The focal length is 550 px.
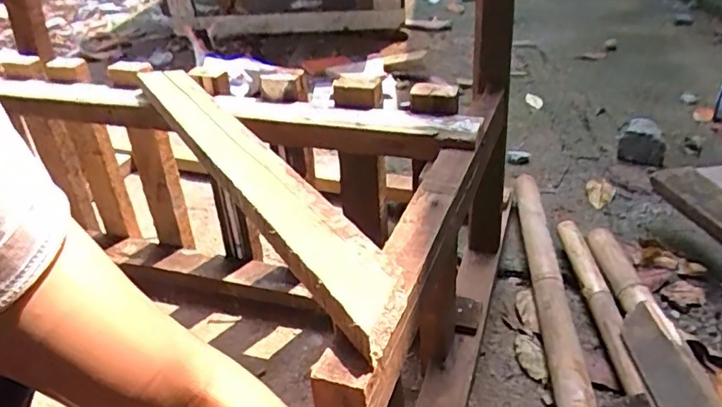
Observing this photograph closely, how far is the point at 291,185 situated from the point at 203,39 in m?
1.491

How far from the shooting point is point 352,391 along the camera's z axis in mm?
355

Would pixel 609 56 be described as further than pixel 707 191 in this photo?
Yes

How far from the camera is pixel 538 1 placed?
2.492 metres

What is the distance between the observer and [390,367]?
40.3cm

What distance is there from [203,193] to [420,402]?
70.5 centimetres

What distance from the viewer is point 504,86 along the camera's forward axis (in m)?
0.777

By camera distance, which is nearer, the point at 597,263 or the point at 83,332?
the point at 83,332

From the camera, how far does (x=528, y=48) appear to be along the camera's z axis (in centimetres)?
196.9

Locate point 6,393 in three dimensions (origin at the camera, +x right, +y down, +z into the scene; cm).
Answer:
(-20.9, 11.2, 32.4)

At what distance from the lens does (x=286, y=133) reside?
0.719m

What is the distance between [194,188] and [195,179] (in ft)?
0.073

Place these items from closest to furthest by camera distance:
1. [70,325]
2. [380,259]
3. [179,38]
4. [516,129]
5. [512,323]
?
1. [70,325]
2. [380,259]
3. [512,323]
4. [516,129]
5. [179,38]

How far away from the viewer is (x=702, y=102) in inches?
63.06

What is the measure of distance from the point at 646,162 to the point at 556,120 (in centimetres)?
31.7

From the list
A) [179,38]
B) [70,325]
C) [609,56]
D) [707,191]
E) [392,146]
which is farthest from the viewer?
[179,38]

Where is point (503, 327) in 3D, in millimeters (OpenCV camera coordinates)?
(221, 192, 849)

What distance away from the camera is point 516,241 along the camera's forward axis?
41.42 inches

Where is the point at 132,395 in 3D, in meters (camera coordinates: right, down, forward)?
(-0.107, 0.090, 0.257)

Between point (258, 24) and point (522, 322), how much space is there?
5.158 feet

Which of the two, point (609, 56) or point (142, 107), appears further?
point (609, 56)

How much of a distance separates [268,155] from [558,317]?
0.504m

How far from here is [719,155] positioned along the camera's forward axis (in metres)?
1.333
